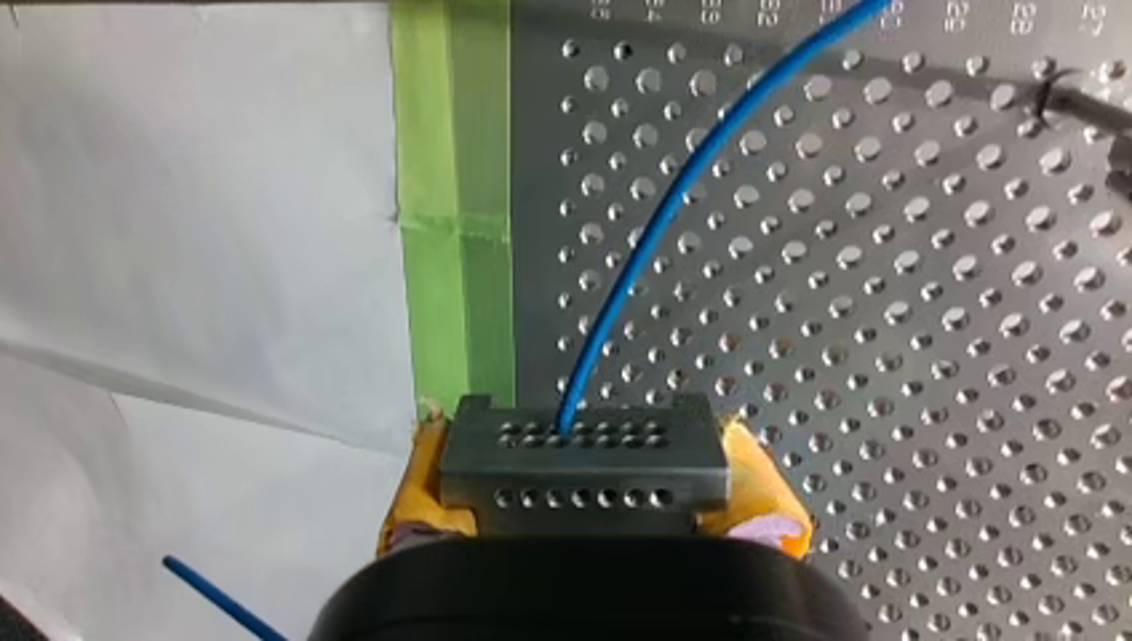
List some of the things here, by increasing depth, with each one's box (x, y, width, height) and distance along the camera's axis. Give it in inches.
1. green tape: [392, 0, 123, 411], 12.3 in
2. white paper sheet: [0, 3, 414, 446], 14.7 in
3. white paper sheet: [0, 358, 403, 283], 18.9 in

